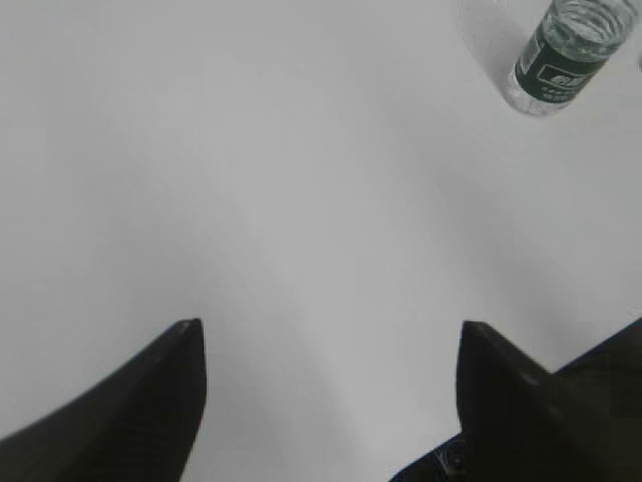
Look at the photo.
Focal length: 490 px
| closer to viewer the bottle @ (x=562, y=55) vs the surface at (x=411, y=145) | The bottle @ (x=562, y=55) |
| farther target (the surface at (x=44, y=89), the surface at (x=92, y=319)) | The surface at (x=44, y=89) |
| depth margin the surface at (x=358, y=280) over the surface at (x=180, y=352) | 11.1 inches |
